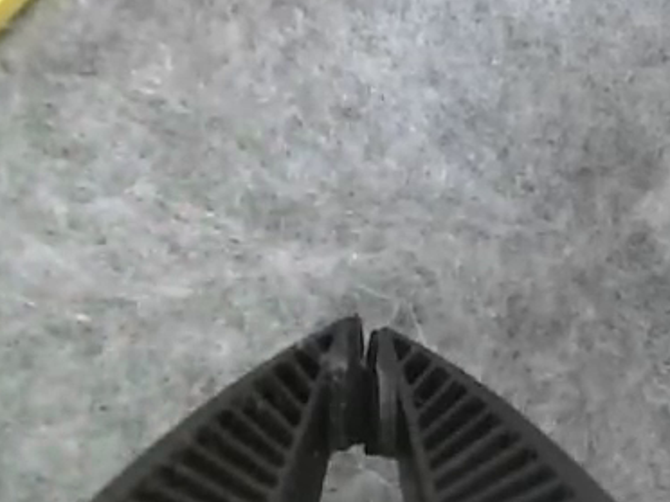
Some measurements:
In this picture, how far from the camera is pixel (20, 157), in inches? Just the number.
5.3
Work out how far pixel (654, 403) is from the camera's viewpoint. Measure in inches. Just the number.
6.0
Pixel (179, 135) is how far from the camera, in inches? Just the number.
5.5
